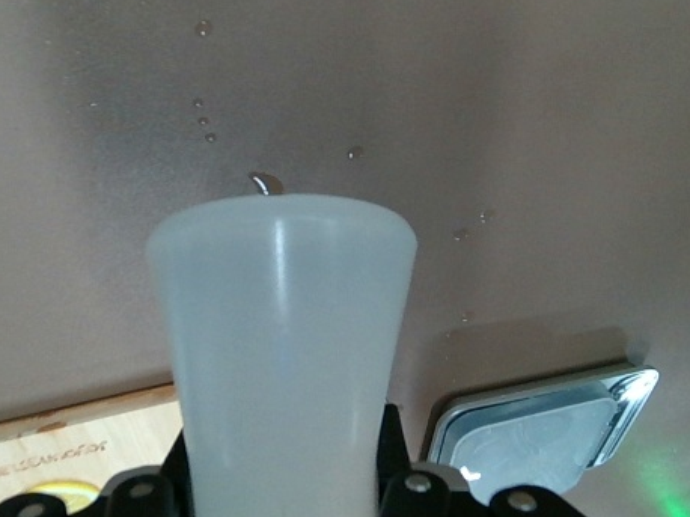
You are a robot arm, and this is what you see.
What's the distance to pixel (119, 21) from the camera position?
Maybe 23.0 centimeters.
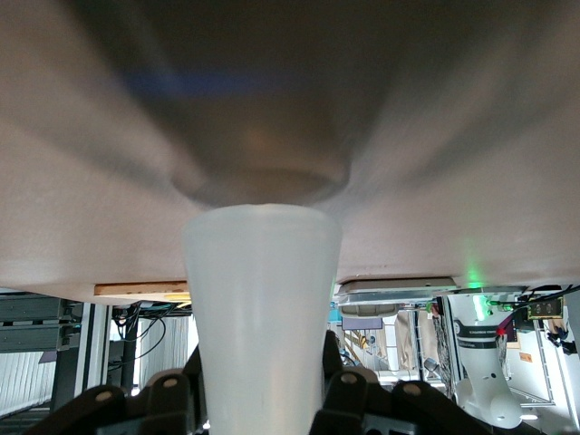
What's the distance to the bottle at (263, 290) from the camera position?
Maybe 12.1 centimeters.
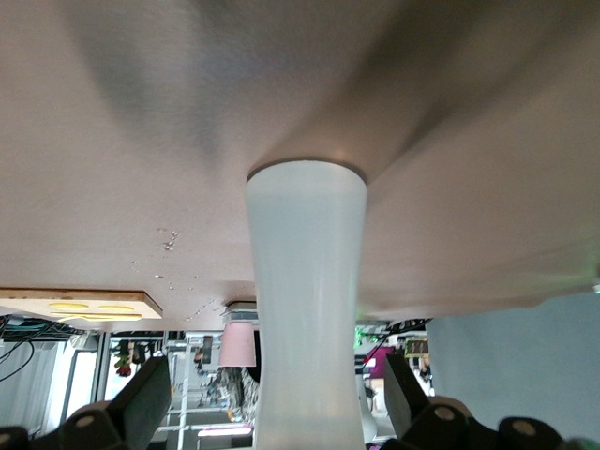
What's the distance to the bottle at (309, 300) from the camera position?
Maybe 18.5 centimeters.
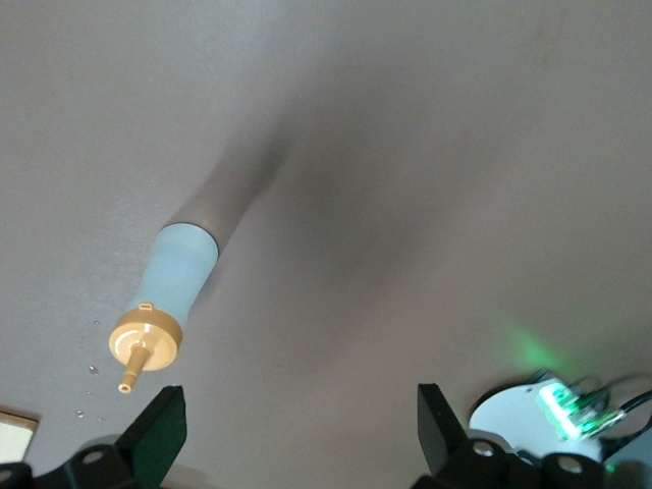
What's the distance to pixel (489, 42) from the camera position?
Maybe 36.9 centimeters.
